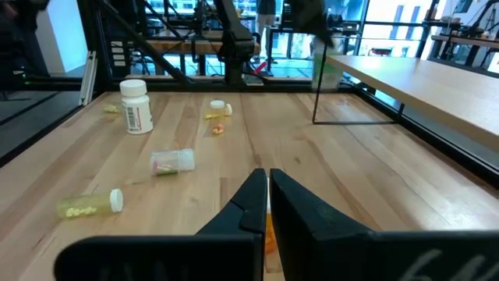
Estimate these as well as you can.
how much to nudge the hand left or right for the white bottle @ (137, 115)
A: left by 0.22 m
B: right by 0.22 m
A
How should I move, left or right, to get my gripper in line with the vial @ (103, 203)?
A: left
B: right
A
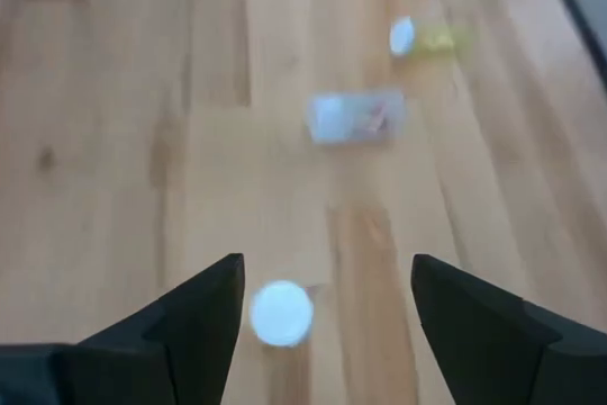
How should I move, left or right, to get my gripper in line with the white cap @ (282, 307)?
A: left
B: right
A
